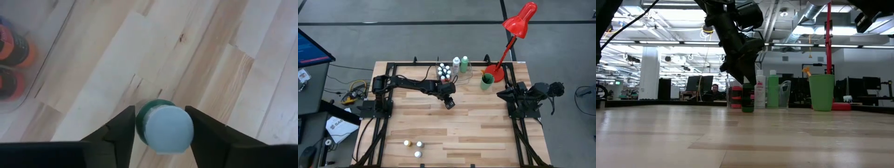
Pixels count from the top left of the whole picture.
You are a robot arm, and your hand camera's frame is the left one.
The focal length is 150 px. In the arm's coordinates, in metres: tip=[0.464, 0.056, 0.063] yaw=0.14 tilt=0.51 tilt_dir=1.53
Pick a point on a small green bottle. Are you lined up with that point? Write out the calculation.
Small green bottle: at (164, 127)
Going straight down, the gripper lands at: (163, 112)
Offset right in the picture ≈ -0.005 m
Offset up in the picture ≈ -0.006 m
Picture right, in the arm's axes = (cos(yaw), sin(yaw)) = (cos(0.14), sin(0.14)) = (0.990, 0.140)
Picture up, in the arm's axes = (-sin(yaw), cos(yaw)) = (-0.140, 0.990)
Move = offset right × picture right + offset up × picture up = -0.005 × (0.990, 0.140) + (-0.006) × (-0.140, 0.990) = (-0.004, -0.007) m
Target = tip + move = (0.464, 0.056) + (-0.004, -0.007) = (0.460, 0.049) m
Distance to move = √((-0.004)² + (-0.007)²) = 0.008 m
Lined up (within 0.02 m)? 0.008 < 0.02, so yes
